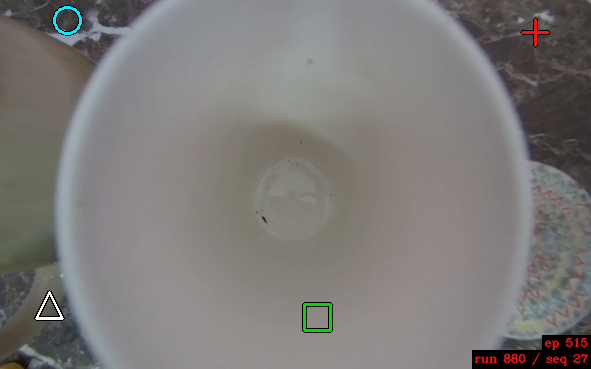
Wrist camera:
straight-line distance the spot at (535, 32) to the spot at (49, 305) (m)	0.341
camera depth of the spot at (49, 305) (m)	0.108
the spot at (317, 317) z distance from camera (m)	0.062
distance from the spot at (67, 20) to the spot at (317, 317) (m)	0.268
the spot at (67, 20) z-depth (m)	0.166
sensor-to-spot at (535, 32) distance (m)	0.147
